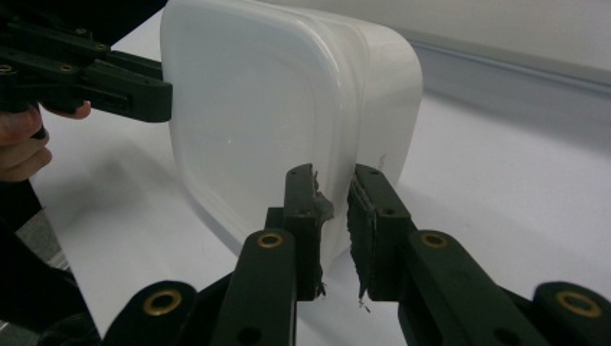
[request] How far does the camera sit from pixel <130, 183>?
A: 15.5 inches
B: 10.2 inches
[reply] B: 10.2 inches
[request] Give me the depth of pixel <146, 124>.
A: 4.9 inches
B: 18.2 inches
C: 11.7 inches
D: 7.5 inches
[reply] C: 11.7 inches
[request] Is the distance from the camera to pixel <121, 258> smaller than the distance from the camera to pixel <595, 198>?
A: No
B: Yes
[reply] A: No
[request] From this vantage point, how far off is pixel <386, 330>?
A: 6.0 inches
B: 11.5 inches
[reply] A: 6.0 inches
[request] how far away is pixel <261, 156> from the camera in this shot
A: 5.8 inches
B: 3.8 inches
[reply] A: 5.8 inches
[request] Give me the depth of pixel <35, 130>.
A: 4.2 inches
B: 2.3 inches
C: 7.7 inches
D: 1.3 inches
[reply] C: 7.7 inches
